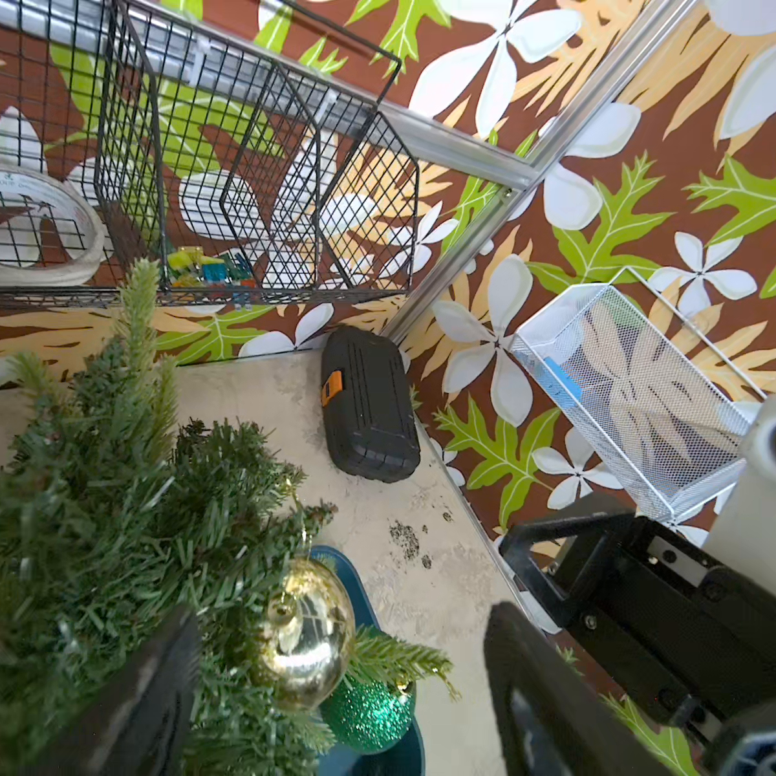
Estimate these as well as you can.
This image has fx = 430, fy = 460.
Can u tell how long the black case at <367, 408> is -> 250mm
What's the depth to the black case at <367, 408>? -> 667mm
